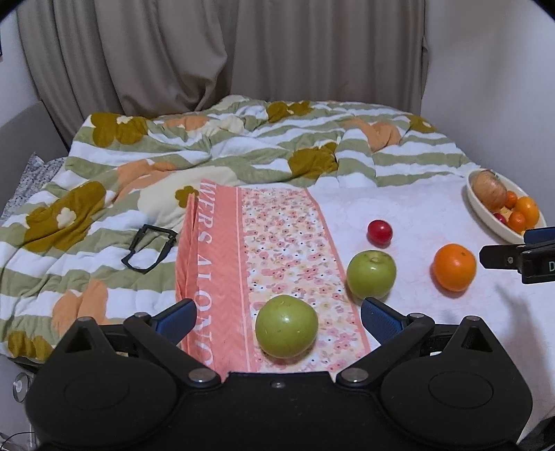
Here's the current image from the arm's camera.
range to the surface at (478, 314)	23.1 cm.
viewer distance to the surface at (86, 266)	53.4 cm.
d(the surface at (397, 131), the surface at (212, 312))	98.8 cm.
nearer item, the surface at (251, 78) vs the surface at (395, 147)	The surface at (395, 147).
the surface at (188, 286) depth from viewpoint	25.8 cm.
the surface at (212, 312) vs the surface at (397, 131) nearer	The surface at (212, 312).
